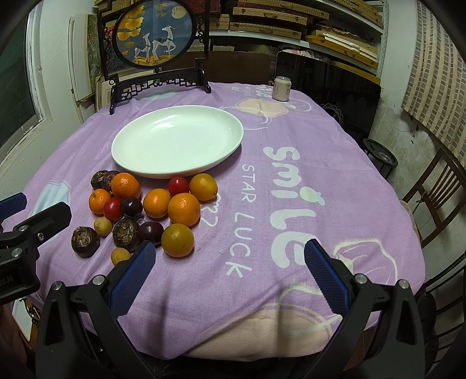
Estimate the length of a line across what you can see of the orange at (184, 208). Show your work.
Actual span ≈ 3.8 cm
Edge pixels: (168, 205), (200, 212)
Apparent span = √((200 − 168)² + (212 − 205)²) = 33 px
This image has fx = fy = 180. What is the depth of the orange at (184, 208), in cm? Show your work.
Depth = focal length × actual span / apparent span = 180 × 3.8 / 33 = 20.7 cm
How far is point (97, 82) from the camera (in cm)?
99.3
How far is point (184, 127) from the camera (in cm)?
37.1
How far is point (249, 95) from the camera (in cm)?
60.2
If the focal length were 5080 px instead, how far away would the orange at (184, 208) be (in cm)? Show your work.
Depth = focal length × actual span / apparent span = 5080 × 3.8 / 33 = 585.0 cm
